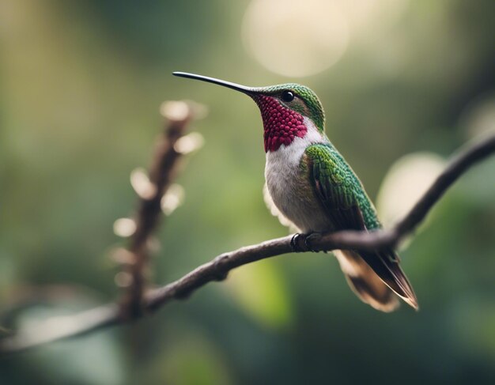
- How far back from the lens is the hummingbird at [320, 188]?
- around 0.219 meters
